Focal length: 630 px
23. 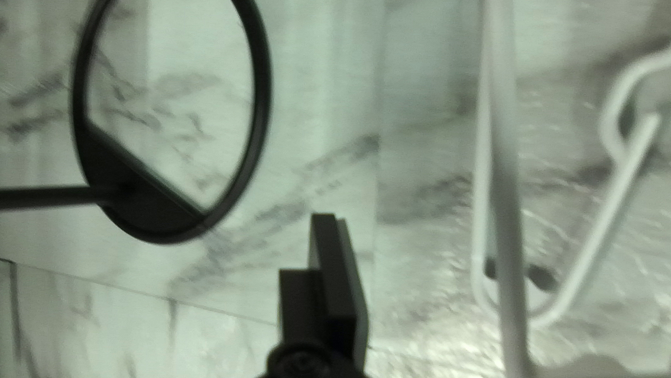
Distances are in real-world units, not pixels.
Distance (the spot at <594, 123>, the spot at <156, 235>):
23 cm.
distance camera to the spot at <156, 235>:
35 cm.
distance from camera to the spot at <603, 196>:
23 cm.
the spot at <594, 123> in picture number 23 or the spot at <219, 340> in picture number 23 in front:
The spot at <594, 123> in picture number 23.
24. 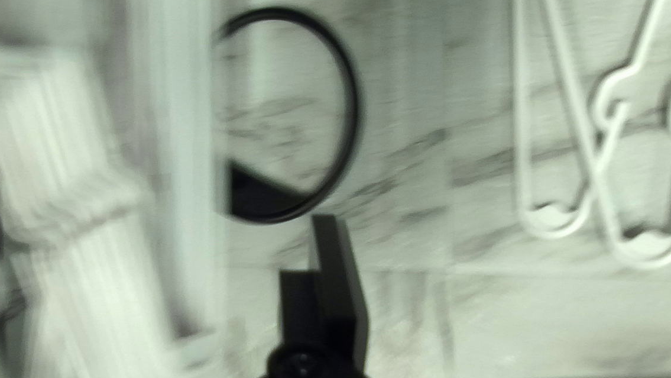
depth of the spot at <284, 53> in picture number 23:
31 cm.
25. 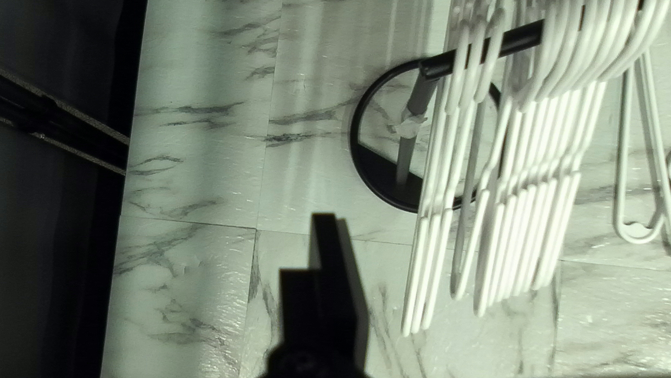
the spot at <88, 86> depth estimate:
82 cm.
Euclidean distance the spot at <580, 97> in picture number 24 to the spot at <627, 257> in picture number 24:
9 cm.
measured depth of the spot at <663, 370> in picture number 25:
63 cm.
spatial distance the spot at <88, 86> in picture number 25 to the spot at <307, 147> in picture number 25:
32 cm.
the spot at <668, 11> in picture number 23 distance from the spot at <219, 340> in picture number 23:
24 cm.
